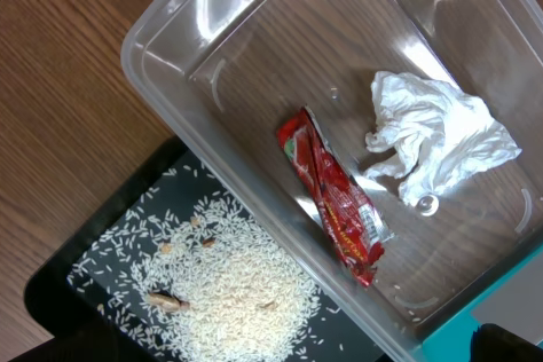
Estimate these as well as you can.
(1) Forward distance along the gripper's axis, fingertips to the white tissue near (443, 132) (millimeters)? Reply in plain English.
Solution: Along the tool axis, the white tissue near (443, 132) sits beyond the tool tip by 173 millimeters.
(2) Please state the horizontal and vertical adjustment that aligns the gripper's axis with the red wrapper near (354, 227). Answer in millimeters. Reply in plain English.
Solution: The in-plane displacement from the gripper axis to the red wrapper near (354, 227) amounts to 45 millimeters to the right and 69 millimeters down.
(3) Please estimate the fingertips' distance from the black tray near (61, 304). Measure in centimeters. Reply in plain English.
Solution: Measured from the fingertips, the black tray near (61, 304) is 27.9 centimeters away.
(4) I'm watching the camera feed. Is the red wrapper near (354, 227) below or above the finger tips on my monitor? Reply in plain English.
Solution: The red wrapper near (354, 227) appears above the finger tips in the image.
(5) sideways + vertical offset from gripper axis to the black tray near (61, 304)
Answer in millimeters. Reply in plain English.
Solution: Aligning the claw with the black tray near (61, 304) in the gripper's own frame takes 189 millimeters to the left and 128 millimeters down.
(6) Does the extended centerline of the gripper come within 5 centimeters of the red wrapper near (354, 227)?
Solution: No
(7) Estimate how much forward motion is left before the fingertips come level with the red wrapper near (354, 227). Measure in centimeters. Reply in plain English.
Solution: The fingertips would draw even with the red wrapper near (354, 227) after a forward move of 18.3 centimeters.
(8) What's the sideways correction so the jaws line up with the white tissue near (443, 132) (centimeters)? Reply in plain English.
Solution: The lateral shift required before the jaws line up with the white tissue near (443, 132) is 9.8 centimeters to the right.
